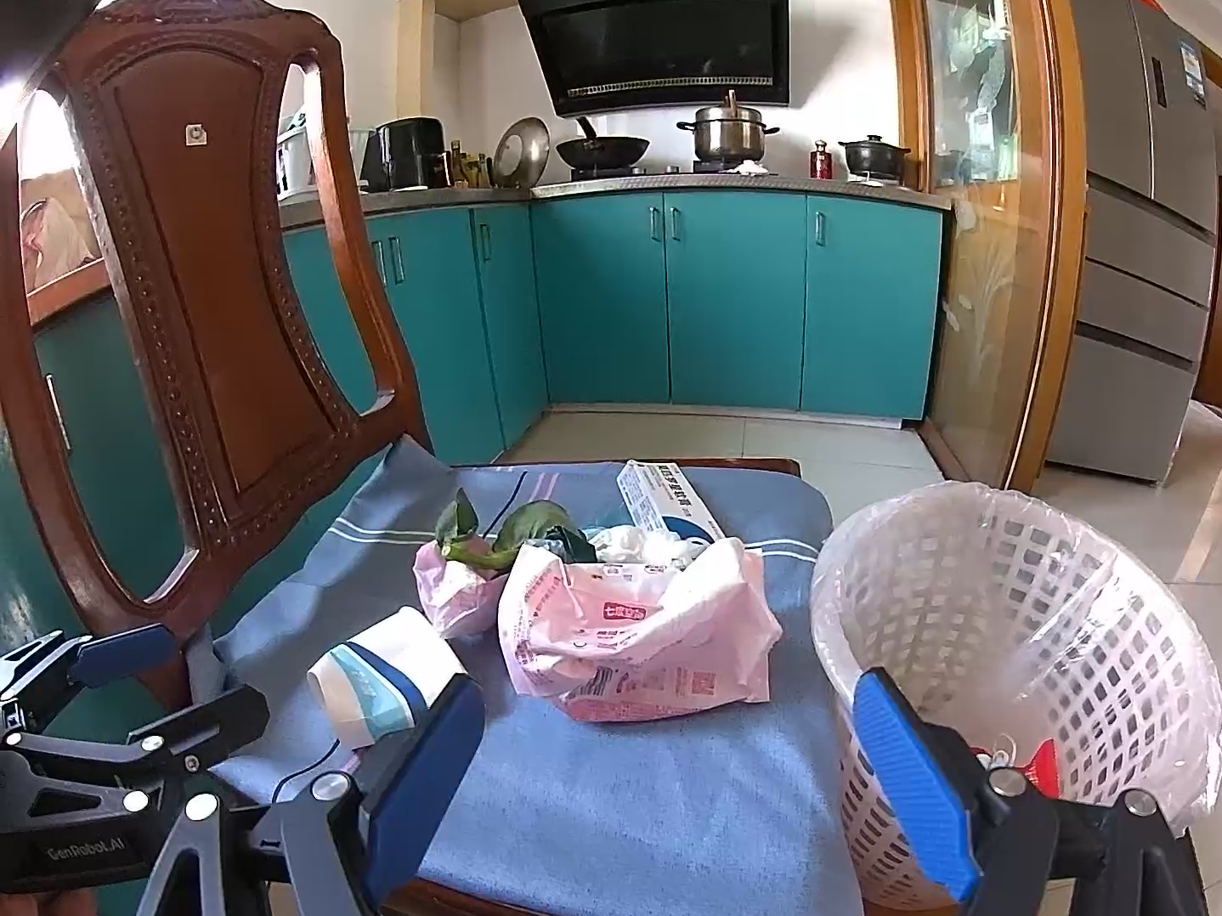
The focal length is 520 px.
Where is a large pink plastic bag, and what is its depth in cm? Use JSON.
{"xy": [620, 643], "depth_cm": 22.7}
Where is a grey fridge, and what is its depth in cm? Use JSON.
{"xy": [1111, 393], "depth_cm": 119.0}
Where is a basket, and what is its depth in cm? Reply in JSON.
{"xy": [1003, 613], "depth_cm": 36.9}
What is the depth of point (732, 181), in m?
1.237
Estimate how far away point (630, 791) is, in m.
0.228
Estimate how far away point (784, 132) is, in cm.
148.2
